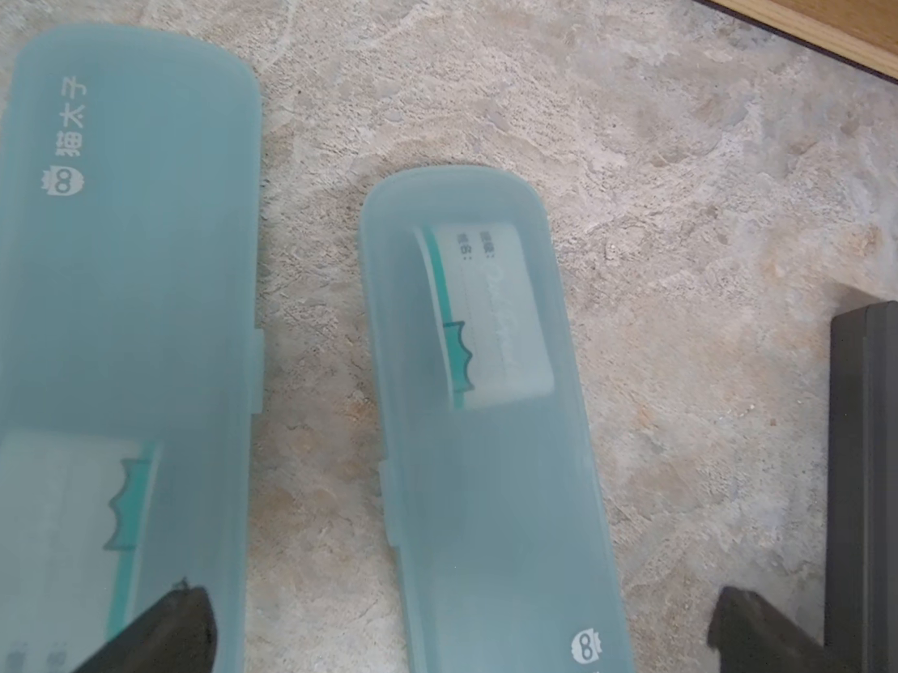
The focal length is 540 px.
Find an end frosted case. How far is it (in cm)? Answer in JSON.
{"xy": [495, 514], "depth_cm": 17.8}
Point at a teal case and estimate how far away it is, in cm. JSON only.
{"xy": [117, 349], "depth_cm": 15.7}
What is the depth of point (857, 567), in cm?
20.9
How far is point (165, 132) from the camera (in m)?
0.174
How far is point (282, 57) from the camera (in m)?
0.210
